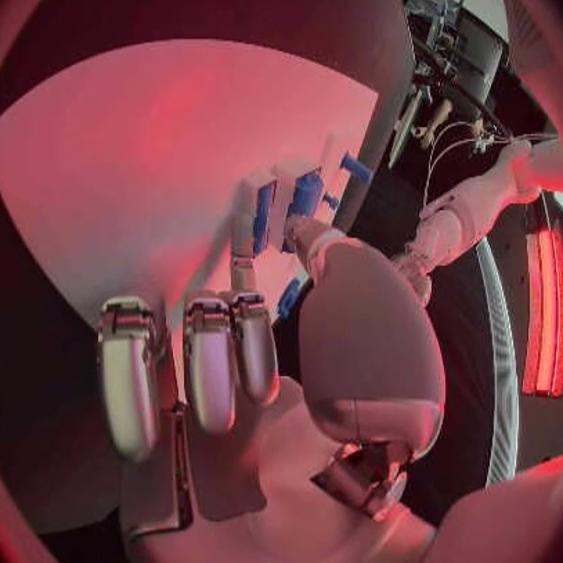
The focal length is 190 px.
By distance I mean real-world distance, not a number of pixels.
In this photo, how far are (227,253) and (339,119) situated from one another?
16.3 centimetres

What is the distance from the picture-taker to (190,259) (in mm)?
109

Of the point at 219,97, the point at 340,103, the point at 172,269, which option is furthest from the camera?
the point at 340,103

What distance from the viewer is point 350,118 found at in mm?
184

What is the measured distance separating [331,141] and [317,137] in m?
0.035

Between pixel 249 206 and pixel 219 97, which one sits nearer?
pixel 219 97

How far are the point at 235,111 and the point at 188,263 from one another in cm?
7.7

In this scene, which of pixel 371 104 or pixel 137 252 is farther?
pixel 371 104

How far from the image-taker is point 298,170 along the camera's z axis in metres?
0.129

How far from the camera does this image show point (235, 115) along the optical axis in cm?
8.0

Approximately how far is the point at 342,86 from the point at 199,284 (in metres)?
0.194

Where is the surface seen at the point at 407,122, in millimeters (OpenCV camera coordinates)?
(1049, -1037, 1111)

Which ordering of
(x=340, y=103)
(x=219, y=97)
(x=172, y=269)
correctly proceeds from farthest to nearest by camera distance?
(x=340, y=103), (x=172, y=269), (x=219, y=97)

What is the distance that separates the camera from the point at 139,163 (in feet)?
0.184

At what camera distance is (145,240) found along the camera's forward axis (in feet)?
0.251

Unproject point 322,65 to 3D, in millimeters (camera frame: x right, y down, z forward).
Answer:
(33, -131, 103)

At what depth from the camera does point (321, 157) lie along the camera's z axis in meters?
0.176

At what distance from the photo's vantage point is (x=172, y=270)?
0.101 meters

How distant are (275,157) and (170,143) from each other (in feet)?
0.257

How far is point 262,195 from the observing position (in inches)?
4.59

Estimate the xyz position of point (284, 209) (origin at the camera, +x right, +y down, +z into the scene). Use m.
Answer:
(0.002, -0.045, 0.142)

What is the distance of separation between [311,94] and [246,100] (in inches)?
2.59

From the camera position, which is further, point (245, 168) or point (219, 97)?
point (245, 168)
